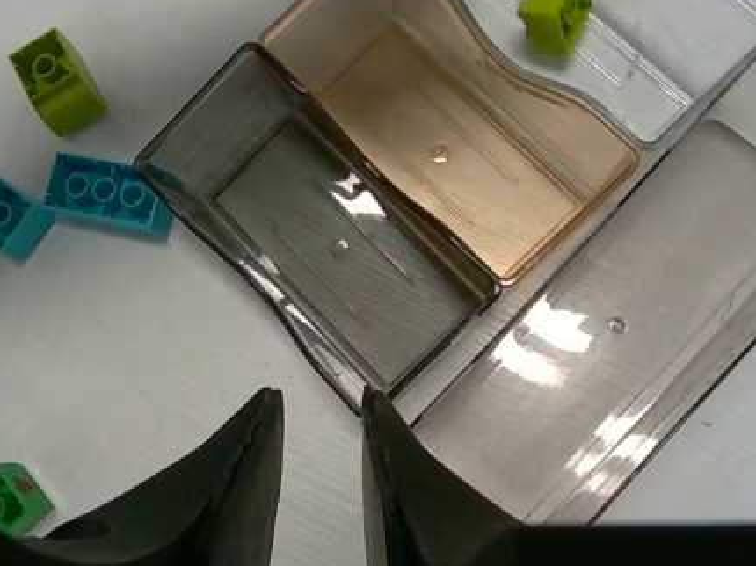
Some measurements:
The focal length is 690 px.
Would a gripper starting at the left edge of the image have less or more risk of hitting the narrow lime brick at (554, 11) than one at the right edge?
=> less
To bring the narrow lime brick at (554, 11) within the gripper's grasp, should the gripper travel toward the camera image's left side?
=> no
